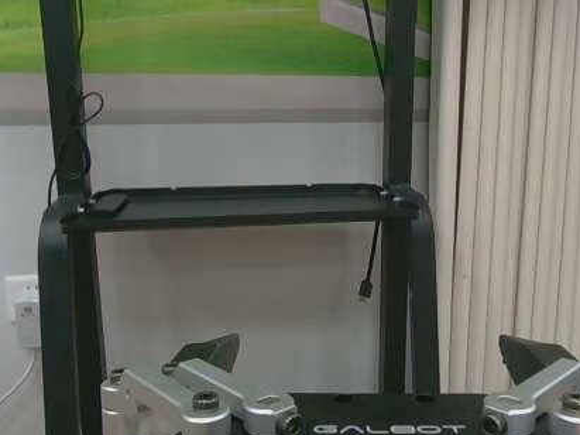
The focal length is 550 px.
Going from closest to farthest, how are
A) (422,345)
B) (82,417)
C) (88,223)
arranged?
(88,223)
(422,345)
(82,417)

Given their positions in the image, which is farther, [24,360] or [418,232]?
[24,360]

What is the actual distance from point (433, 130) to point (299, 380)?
1.845 ft

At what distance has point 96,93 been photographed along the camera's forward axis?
0.944 metres

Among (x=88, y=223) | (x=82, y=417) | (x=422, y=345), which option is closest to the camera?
(x=88, y=223)

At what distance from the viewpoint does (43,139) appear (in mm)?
955

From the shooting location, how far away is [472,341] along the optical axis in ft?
3.284

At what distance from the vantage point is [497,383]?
1.018 meters

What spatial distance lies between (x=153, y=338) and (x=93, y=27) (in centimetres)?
55.4

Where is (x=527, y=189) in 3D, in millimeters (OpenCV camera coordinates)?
(429, -50, 961)

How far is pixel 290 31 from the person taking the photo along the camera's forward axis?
0.980 meters

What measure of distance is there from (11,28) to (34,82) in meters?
0.086

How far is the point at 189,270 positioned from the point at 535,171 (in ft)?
2.151

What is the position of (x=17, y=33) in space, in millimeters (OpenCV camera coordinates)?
(-429, -292, 915)

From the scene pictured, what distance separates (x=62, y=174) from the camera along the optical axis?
0.848 meters

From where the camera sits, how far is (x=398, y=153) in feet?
3.007

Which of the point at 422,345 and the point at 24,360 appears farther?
the point at 24,360

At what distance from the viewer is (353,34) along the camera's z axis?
39.33 inches

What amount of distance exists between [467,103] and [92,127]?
64.0 cm

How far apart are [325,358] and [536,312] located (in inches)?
16.78

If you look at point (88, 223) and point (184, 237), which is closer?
point (88, 223)

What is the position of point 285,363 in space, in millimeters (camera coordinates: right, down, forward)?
(-6, 294, 1112)

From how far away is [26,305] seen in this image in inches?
38.58
